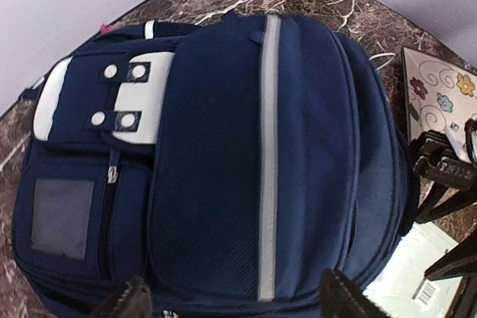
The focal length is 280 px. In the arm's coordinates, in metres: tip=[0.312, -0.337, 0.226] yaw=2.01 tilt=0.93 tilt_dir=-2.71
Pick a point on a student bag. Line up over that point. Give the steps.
Student bag: pixel (245, 154)
Where the gripper would land: (233, 285)
Offset right in the image ≈ 0.010 m
Offset up in the image ≈ 0.095 m
Image right, in the arm's axes = (cos(yaw), sin(yaw)) = (cos(2.01), sin(2.01)) = (-0.425, 0.905)
Image up, in the arm's axes = (-sin(yaw), cos(yaw)) = (-0.905, -0.425)
Move = offset right × image right + offset up × image up = 0.010 × (-0.425, 0.905) + 0.095 × (-0.905, -0.425) = (-0.090, -0.031) m
Goal = tip + move = (0.312, -0.337) + (-0.090, -0.031) = (0.222, -0.368) m
Distance to move = √((-0.090)² + (-0.031)²) = 0.095 m
Lined up already (within 0.02 m)? 0.095 ≥ 0.02, so no
